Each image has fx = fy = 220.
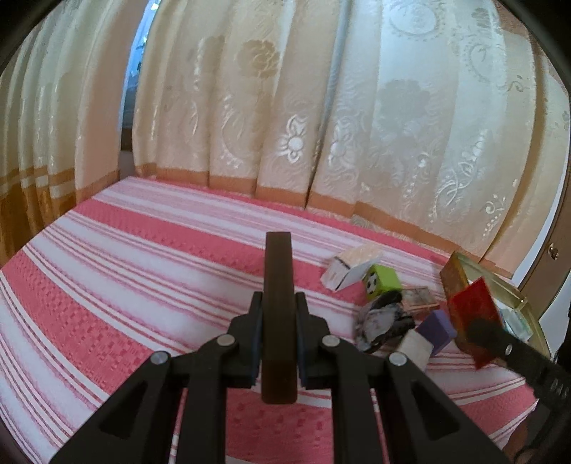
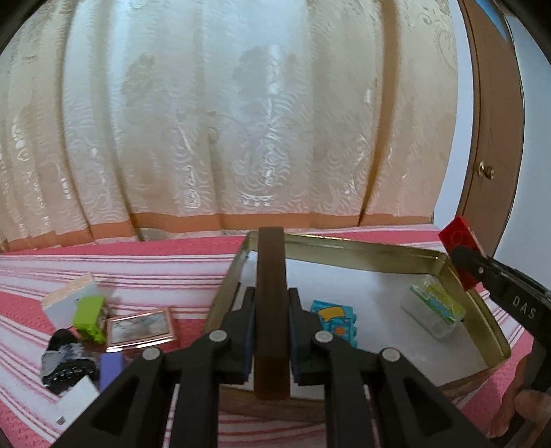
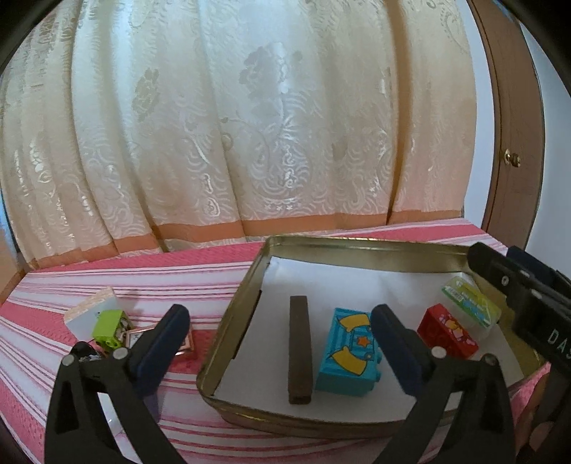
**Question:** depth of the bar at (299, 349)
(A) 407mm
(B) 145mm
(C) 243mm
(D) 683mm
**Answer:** (B) 145mm

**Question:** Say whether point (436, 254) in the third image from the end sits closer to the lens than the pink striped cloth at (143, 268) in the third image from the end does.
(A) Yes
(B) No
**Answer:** (B) No

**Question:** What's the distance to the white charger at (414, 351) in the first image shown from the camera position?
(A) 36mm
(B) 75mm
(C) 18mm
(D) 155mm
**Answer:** (D) 155mm

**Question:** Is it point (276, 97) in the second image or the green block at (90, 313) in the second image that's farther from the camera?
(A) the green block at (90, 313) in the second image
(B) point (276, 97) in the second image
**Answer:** (B) point (276, 97) in the second image

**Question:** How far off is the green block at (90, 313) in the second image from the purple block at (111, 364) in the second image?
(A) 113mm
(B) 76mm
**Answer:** (B) 76mm

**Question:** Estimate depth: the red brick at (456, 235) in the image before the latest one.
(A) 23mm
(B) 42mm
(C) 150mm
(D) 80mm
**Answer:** (C) 150mm

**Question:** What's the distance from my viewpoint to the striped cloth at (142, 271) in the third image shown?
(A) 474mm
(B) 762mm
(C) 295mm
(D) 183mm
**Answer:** (C) 295mm

